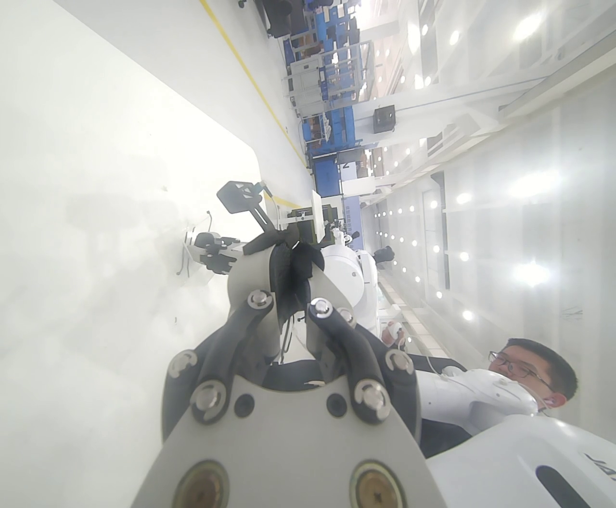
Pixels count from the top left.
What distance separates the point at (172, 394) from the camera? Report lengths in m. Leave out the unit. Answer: 0.07
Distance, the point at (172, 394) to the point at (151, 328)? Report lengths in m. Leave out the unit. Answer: 0.28
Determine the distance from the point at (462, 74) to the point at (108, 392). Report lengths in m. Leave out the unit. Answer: 6.30
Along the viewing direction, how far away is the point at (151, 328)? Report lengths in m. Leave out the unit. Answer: 0.29
